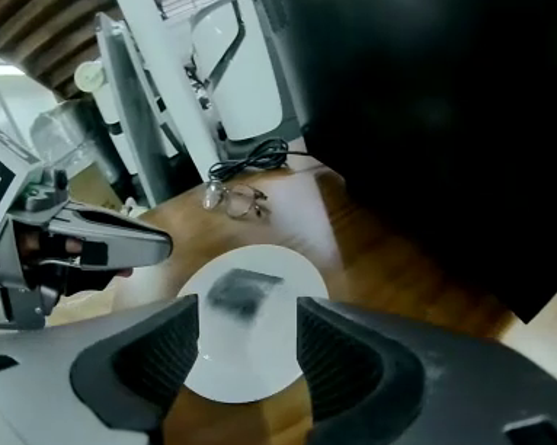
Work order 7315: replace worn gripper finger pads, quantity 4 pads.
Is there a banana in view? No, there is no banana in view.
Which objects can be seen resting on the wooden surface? A white plate, a pair of glasses and a black cable.
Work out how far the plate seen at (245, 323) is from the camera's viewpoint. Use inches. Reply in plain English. The plate seen at (245, 323) is at a depth of 9.7 in.
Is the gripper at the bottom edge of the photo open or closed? It is open.
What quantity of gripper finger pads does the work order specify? 4 pads.
